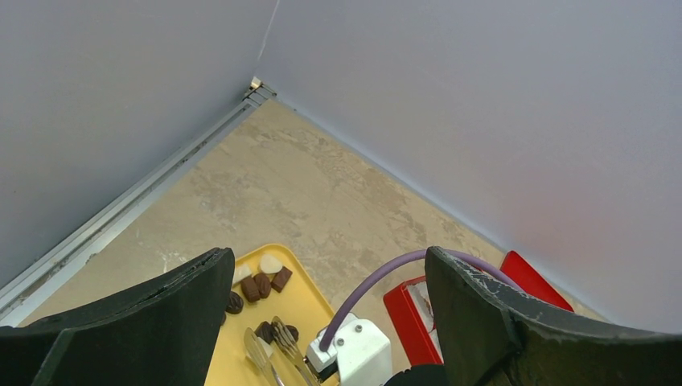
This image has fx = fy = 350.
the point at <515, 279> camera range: 78 cm
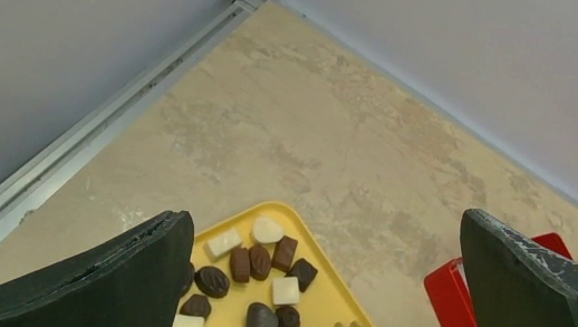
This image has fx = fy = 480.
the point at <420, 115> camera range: 73 cm
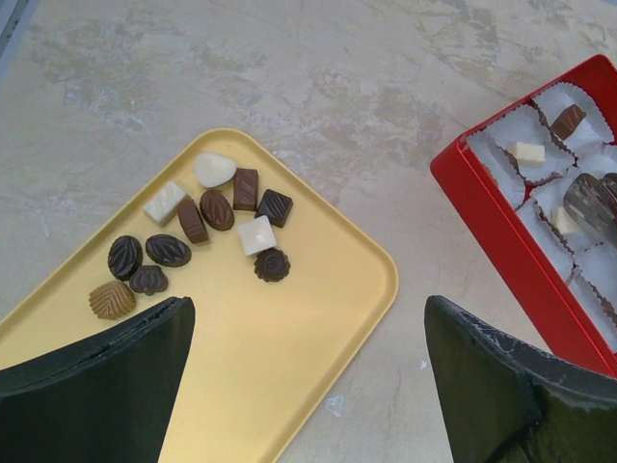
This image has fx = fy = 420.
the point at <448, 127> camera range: 42 cm
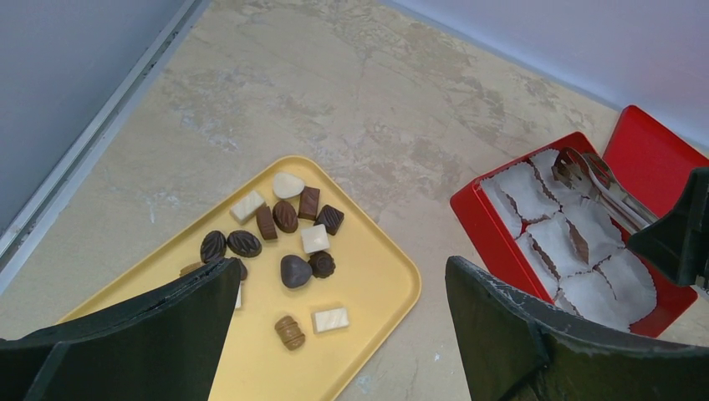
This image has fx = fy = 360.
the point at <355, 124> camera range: 47 cm
